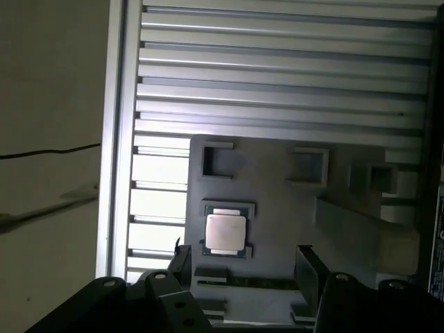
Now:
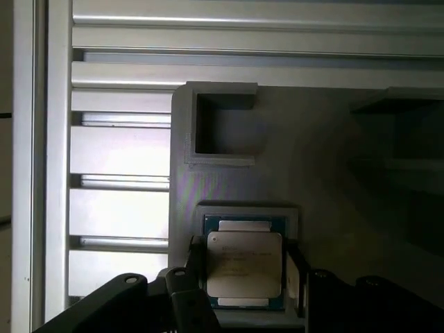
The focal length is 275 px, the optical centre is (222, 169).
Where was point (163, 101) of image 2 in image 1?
[185, 142]
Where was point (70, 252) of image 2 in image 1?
[130, 224]
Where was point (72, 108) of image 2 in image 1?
[134, 144]
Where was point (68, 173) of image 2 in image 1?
[130, 180]
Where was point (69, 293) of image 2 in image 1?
[128, 247]
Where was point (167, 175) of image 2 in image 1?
[186, 183]
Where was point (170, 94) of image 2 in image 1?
[189, 139]
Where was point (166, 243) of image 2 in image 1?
[184, 220]
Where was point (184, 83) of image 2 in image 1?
[197, 133]
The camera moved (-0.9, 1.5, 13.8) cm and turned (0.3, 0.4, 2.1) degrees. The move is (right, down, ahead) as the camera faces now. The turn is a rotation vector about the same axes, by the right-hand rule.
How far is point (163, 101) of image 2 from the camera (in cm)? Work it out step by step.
Same point in image 1: (185, 142)
Lens distortion: small
Corrected for the turn = (185, 142) rotated by (-0.3, -0.4, -2.1) degrees = (182, 145)
Disparity in y = 145 − 101 = 44 px
Pixels from centre = 145 − 169 = -24 px
Depth = (focal length × move down − pixels from centre × move ahead) / disparity = (275 × 1.5 − (-24) × 13.8) / 44 = (412.5 − (-331.2)) / 44 = 743.7 / 44 = 16.9 cm
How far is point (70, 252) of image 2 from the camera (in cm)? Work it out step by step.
Same point in image 1: (130, 224)
Lens distortion: small
Corrected for the turn = (130, 224) rotated by (-0.3, -0.4, -2.1) degrees = (130, 229)
Disparity in x = 130 − 70 = 60 px
Pixels from centre = 130 − 222 = -92 px
Depth = (focal length × move right − pixels from centre × move ahead) / disparity = (275 × (-0.9) − (-92) × 13.8) / 60 = (-247.5 − (-1269.6)) / 60 = 1022.1 / 60 = 17.0 cm
